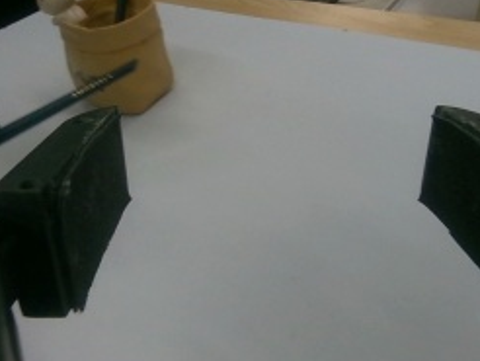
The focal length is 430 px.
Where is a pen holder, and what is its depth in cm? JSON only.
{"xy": [106, 41], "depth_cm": 30.0}
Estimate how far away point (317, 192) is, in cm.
25.5
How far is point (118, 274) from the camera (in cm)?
22.7
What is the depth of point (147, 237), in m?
0.244
